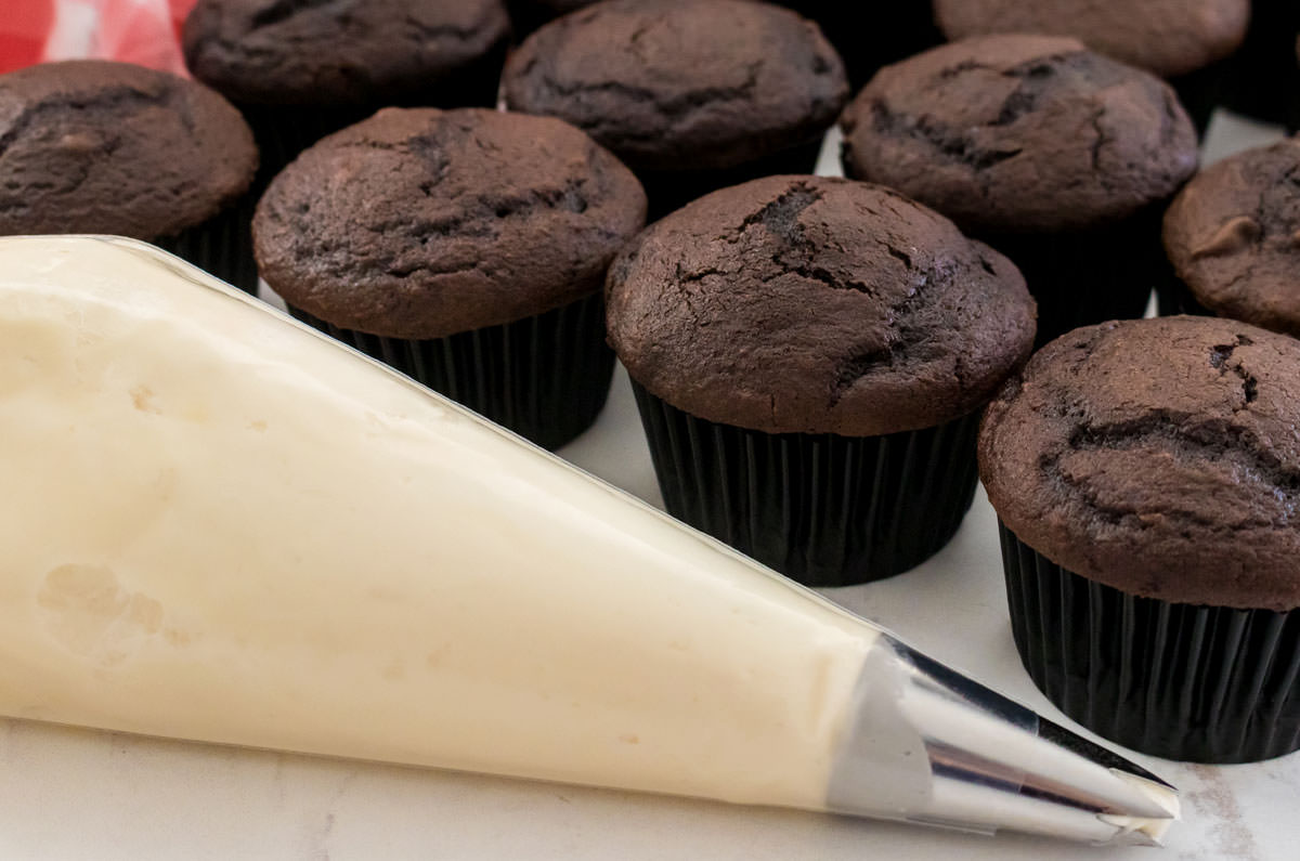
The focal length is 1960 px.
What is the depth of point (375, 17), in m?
0.418
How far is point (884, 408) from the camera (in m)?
0.312
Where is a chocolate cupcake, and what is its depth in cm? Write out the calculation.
Pixel: (817, 368)
Opposite edges: (688, 205), (945, 539)
Apparent size = √((945 - 688)² + (539 - 205)²) = 421 px
Physical size ≈ 7.0 cm
Depth = focal length · physical size / apparent size = 1960 · 7.0 / 421 = 32.6 cm
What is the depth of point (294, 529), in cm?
28.9
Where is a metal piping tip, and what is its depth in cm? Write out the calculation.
Pixel: (984, 761)
Opposite edges: (854, 722), (1174, 818)
Apparent size = √((1174 - 854)² + (818 - 722)²) = 334 px
Physical size ≈ 4.8 cm
Depth = focal length · physical size / apparent size = 1960 · 4.8 / 334 = 28.2 cm
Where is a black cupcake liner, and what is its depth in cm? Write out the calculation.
Pixel: (814, 491)
Opposite edges: (655, 472), (964, 511)
Apparent size = √((964 - 655)² + (511 - 472)²) = 311 px
Physical size ≈ 5.3 cm
Depth = focal length · physical size / apparent size = 1960 · 5.3 / 311 = 33.4 cm
